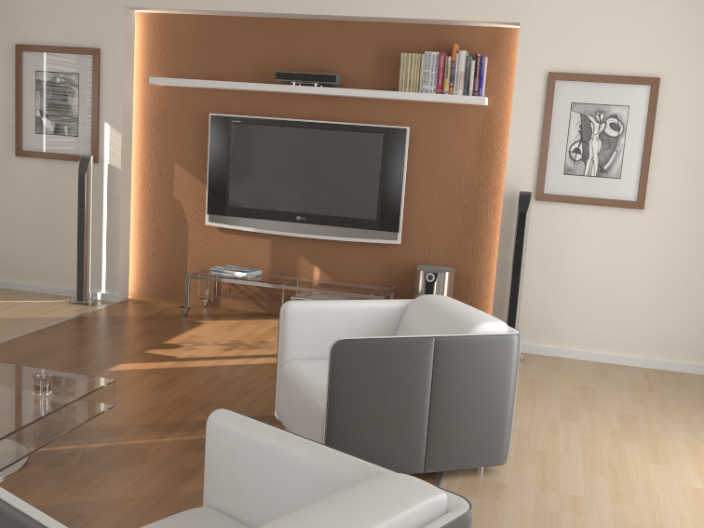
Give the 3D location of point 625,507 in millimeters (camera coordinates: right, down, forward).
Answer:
(1156, 1028, 3457)

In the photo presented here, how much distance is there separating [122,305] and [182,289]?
0.51 m

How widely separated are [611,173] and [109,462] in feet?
12.5

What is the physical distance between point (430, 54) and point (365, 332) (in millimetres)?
2655

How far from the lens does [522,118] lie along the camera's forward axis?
5.76 m

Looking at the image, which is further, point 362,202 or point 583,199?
point 362,202

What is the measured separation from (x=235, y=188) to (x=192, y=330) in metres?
1.23

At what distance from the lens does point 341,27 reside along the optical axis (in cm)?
624

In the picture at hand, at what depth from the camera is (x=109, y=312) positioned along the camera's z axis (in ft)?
20.9

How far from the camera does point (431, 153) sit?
6.20 m

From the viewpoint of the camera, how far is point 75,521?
3041 millimetres

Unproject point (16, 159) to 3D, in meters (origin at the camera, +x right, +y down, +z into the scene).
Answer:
(-2.73, -0.85, 6.79)

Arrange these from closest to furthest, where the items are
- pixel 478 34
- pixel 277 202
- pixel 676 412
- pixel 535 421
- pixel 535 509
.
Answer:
1. pixel 535 509
2. pixel 535 421
3. pixel 676 412
4. pixel 478 34
5. pixel 277 202

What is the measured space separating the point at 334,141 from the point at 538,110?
60.5 inches

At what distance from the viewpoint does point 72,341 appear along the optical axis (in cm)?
548

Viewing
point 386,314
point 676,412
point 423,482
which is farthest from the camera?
point 676,412

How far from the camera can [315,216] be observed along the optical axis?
21.0ft

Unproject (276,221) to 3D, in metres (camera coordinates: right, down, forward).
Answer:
(-0.59, -0.34, 6.50)

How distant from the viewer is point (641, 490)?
3641mm

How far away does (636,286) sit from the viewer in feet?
18.8

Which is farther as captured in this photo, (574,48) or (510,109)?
(510,109)

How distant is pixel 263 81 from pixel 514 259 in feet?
7.90

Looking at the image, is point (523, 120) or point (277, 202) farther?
point (277, 202)
